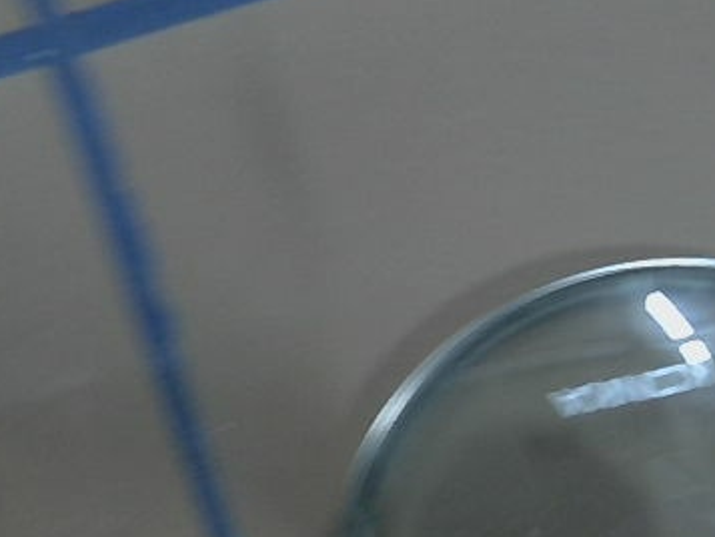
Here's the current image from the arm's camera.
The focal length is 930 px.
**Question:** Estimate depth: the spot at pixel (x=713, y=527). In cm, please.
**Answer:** 22.7 centimetres

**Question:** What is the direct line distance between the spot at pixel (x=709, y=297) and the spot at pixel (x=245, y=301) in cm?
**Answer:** 11.7 centimetres

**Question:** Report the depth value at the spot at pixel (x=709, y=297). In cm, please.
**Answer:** 22.9 centimetres

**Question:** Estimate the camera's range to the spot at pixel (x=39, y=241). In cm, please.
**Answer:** 24.0 centimetres

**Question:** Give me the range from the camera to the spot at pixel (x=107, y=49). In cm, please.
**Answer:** 23.8 centimetres

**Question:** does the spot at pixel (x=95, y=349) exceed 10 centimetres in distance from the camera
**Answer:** yes

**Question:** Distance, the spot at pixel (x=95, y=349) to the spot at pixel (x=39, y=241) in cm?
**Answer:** 3.0 centimetres

